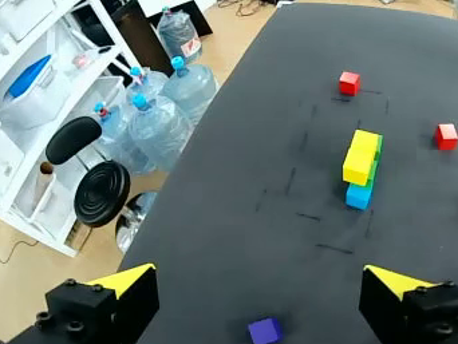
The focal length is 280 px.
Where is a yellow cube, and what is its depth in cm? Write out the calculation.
Pixel: (359, 161)
Opposite edges: (352, 182), (363, 149)
Apparent size = sqrt((363 - 352)^2 + (182 - 149)^2) = 35 px
Real size ≈ 4.2 cm
Distance from the camera = focal length * real size / apparent size = 280 * 4.2 / 35 = 33.6 cm
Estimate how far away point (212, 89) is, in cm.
135.8
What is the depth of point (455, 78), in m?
0.458
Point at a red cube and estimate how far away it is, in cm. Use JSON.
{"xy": [446, 133], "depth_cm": 36.8}
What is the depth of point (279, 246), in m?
0.377
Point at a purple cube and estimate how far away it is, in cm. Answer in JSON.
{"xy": [264, 331], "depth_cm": 29.1}
